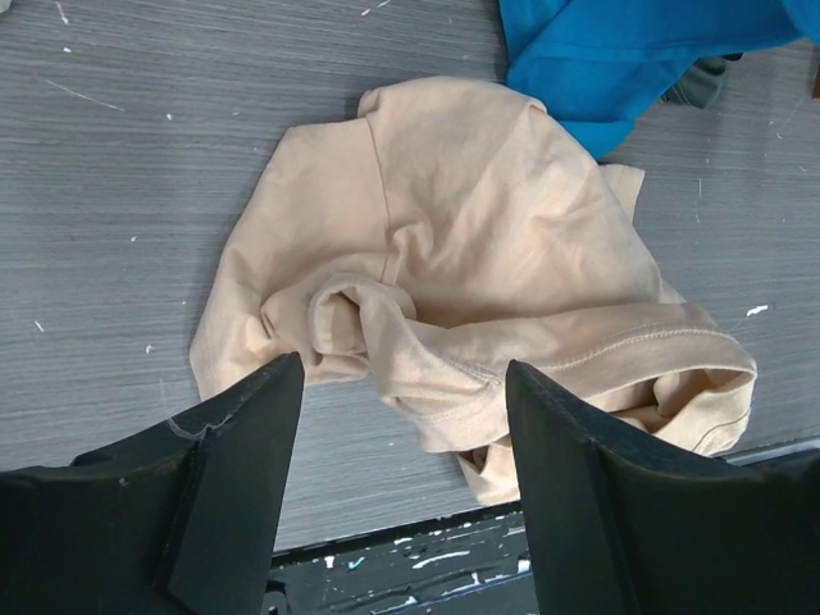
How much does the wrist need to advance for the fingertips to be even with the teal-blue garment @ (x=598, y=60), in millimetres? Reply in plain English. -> The teal-blue garment: 250 mm.
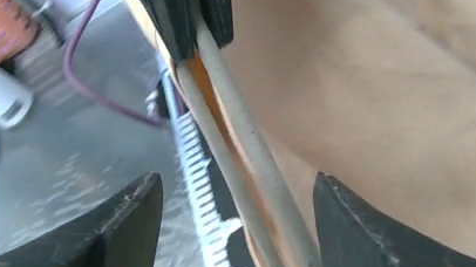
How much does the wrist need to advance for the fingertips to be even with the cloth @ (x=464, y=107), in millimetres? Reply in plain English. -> The cloth @ (x=464, y=107): 114 mm.
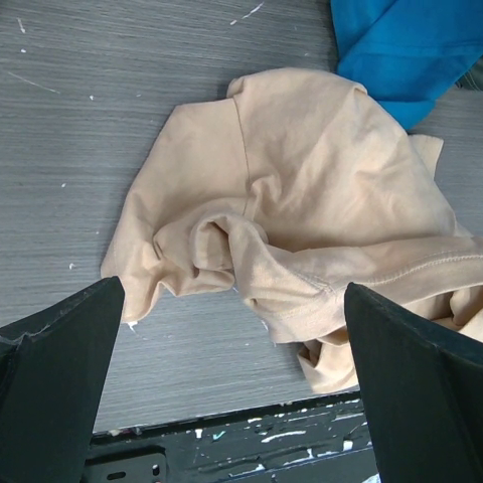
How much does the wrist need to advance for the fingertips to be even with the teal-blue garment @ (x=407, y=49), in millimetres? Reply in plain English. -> The teal-blue garment: 261 mm.
